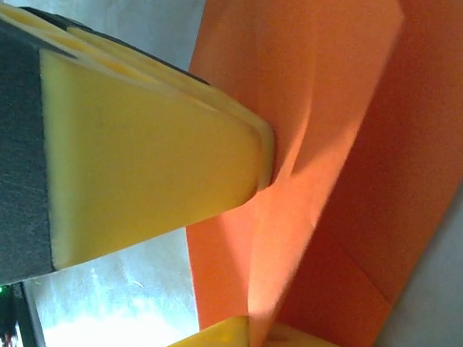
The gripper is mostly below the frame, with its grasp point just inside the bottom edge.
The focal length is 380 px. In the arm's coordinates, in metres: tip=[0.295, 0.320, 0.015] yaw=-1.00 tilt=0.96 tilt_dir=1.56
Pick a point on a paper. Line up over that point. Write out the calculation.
Paper: pixel (346, 134)
Going straight down, the gripper lands at: (273, 331)
Gap right in the image ≈ 0.027 m
Gap up in the image ≈ 0.047 m
Image right, in the arm's axes = (cos(yaw), sin(yaw)) = (cos(-1.00), sin(-1.00)) = (0.540, -0.841)
Image up, in the arm's axes = (-sin(yaw), cos(yaw)) = (0.841, 0.540)
Move = gap right × image right + gap up × image up = 0.027 × (0.540, -0.841) + 0.047 × (0.841, 0.540) = (0.054, 0.003) m
New position = tip + move = (0.295, 0.320) + (0.054, 0.003) = (0.349, 0.323) m
Distance to move = √(0.054² + 0.003²) = 0.054 m
Lined up before moving (within 0.02 m)? 0.054 ≥ 0.02, so no
